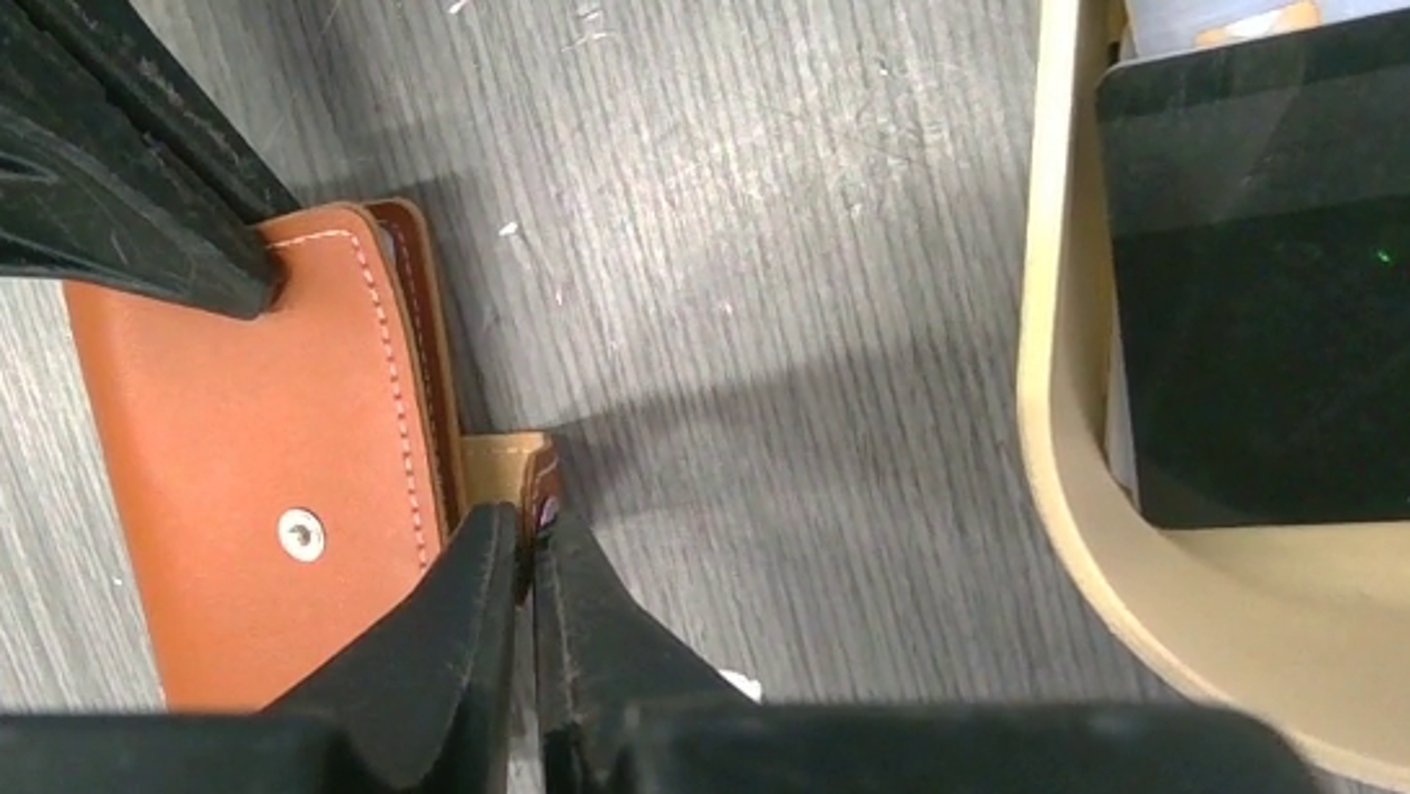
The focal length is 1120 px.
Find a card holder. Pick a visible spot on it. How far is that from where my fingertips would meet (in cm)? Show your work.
Where the fingertips would meet: pixel (519, 532), depth ≈ 14.9 cm
Card holder: pixel (1382, 169), depth ≈ 11.2 cm
Ahead = object depth − fingertip depth = 11.2 − 14.9 = -3.7 cm
Right of the fingertips ≈ 8.8 cm
Down from the fingertips ≈ -4.1 cm
Total distance = √(ahead² + right² + down²) = √((-3.7)² + 8.8² + (-4.1)²) = 10.4 cm
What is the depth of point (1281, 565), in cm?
12.6
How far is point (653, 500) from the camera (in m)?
0.177
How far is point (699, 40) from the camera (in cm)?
15.5
